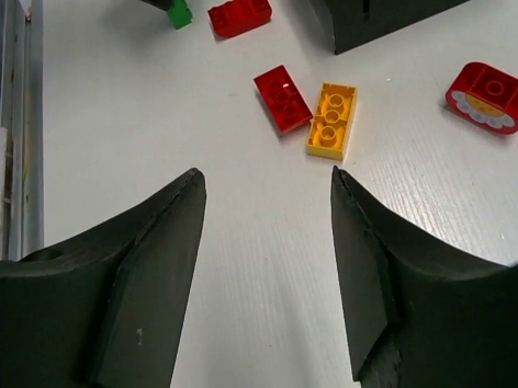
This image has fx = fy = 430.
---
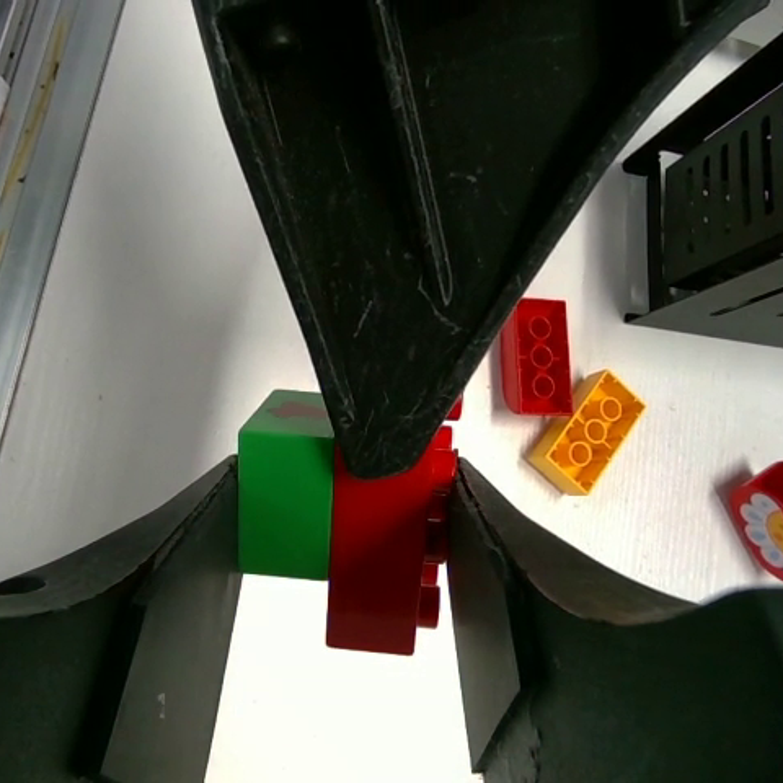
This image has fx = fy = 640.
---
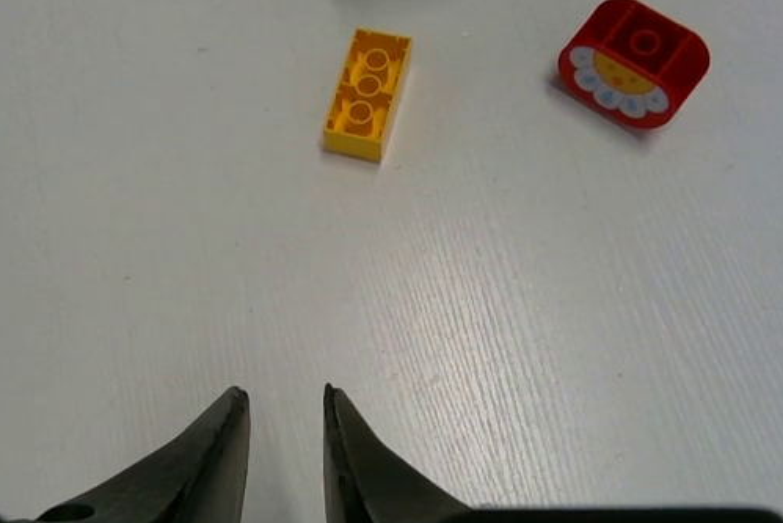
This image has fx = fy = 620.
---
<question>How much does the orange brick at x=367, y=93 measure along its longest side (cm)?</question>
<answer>6.9 centimetres</answer>
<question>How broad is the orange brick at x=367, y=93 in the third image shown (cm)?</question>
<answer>3.2 centimetres</answer>
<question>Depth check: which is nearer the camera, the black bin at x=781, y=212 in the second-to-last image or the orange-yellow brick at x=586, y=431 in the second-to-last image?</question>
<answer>The black bin</answer>
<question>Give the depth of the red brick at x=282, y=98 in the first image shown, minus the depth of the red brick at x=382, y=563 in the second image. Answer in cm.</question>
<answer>27.0 centimetres</answer>
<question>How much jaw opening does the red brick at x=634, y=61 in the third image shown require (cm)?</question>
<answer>6.4 centimetres</answer>
